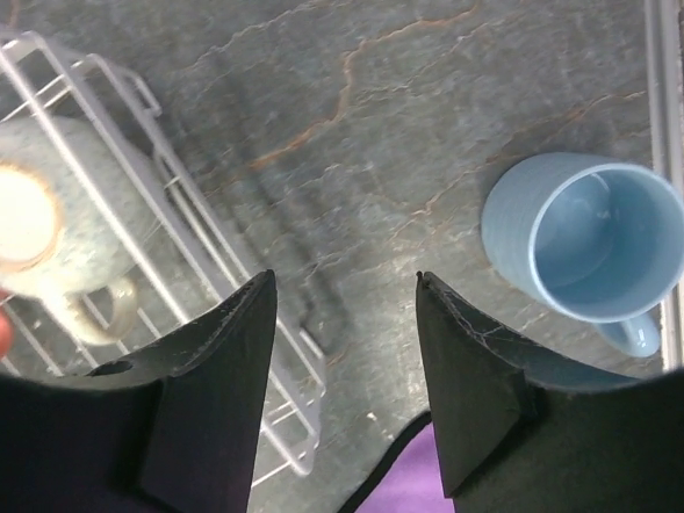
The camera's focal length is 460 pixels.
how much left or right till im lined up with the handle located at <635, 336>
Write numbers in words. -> Right: seven inches
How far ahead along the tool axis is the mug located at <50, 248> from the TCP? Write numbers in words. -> Two inches
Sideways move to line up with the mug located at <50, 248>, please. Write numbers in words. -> Left: five inches
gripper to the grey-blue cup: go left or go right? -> Right
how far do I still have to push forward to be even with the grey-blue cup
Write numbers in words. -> Five inches
